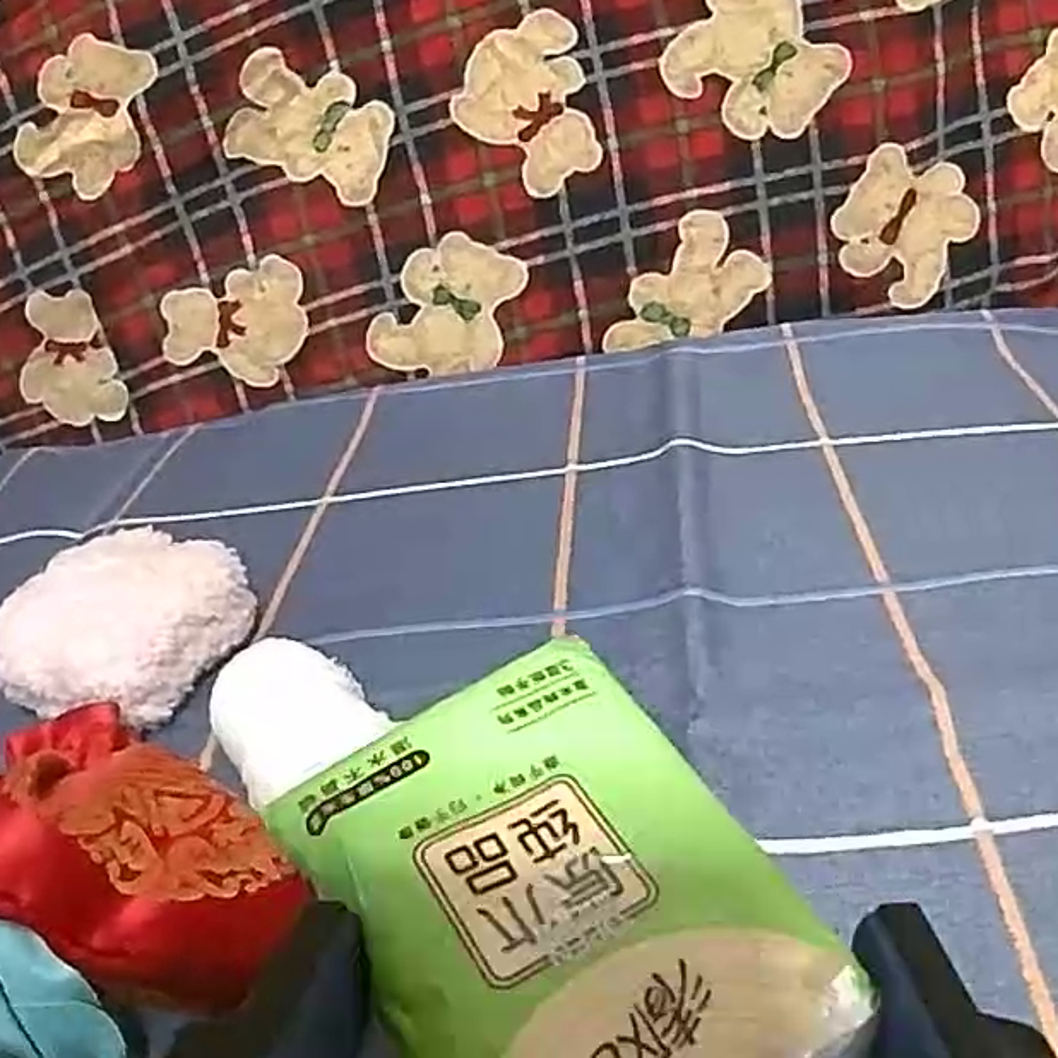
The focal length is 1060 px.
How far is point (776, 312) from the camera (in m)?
0.44
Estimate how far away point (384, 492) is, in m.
0.37
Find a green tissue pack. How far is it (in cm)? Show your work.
Location: (594, 947)
Edges: (400, 1046), (751, 835)
Span in the image = sqrt((751 - 400)^2 + (1046 - 835)^2) = 410 px
Physical span: about 4.7 cm
Depth = focal length * physical span / span in the image = 1060 * 4.7 / 410 = 12.2 cm
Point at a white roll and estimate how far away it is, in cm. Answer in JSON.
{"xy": [286, 707], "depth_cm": 21.6}
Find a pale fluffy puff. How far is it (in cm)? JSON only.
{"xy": [124, 630], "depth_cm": 26.0}
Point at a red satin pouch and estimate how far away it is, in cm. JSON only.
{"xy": [132, 861], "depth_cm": 16.9}
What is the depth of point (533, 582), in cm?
30.1
